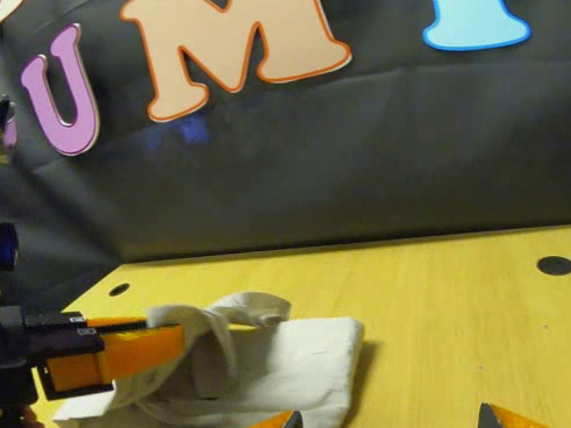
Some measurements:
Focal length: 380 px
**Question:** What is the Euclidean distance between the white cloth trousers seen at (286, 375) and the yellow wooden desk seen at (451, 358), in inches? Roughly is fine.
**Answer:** 7 in

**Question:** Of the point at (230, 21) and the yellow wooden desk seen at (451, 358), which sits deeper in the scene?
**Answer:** the point at (230, 21)

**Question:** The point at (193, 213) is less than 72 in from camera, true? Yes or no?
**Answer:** yes

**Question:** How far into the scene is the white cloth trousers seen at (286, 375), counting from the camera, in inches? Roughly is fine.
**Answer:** 13 in

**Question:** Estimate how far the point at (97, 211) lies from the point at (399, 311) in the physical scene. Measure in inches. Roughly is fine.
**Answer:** 29 in

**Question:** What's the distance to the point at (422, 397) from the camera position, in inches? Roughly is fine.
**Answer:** 11 in

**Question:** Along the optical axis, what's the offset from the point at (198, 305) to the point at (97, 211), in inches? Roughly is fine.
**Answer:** 8 in

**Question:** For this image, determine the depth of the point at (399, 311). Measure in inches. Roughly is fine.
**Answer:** 17 in

